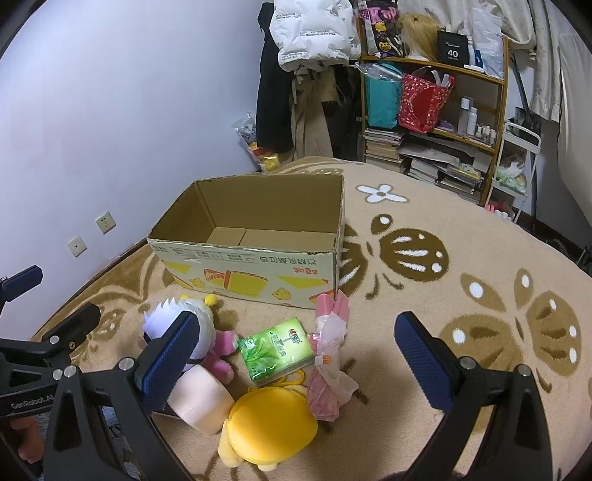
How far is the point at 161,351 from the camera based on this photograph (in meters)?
0.069

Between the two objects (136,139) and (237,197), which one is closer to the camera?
(237,197)

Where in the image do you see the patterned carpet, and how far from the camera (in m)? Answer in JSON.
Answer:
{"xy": [470, 260], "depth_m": 0.317}

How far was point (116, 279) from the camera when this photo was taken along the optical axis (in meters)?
0.386

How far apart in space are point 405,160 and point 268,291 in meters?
1.136

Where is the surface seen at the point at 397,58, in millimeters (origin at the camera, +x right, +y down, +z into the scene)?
(464, -840, 764)

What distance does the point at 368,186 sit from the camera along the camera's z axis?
515mm

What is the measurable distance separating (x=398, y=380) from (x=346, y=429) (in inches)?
3.21

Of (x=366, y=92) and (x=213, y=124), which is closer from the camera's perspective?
(x=366, y=92)

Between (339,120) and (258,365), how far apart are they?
1.277 metres

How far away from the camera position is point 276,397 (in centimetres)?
19.3

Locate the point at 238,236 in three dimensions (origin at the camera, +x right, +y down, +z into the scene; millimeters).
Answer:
(-103, -7, 412)

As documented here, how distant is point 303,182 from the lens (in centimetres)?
33.4

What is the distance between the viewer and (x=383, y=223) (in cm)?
40.5

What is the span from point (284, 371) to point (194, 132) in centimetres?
127.4

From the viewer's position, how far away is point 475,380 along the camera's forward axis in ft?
0.163

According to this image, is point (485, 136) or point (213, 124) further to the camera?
point (213, 124)

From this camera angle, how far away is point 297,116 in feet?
3.636
